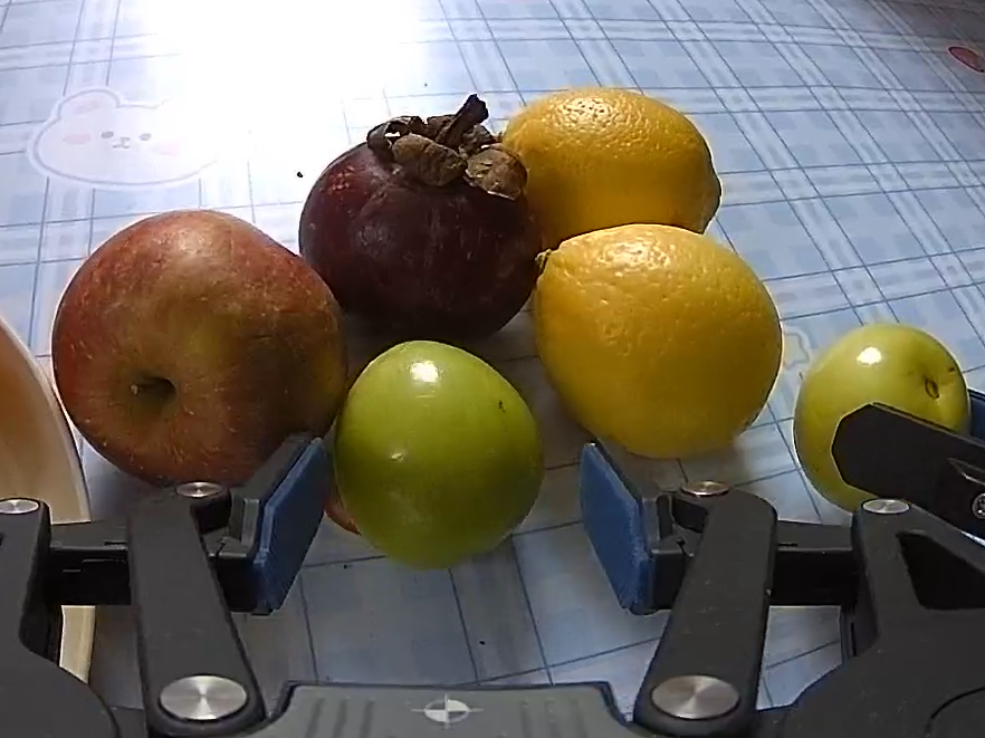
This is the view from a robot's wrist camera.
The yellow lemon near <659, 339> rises 5.3 centimetres from the table.
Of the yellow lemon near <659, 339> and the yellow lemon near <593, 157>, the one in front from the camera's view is the yellow lemon near <659, 339>.
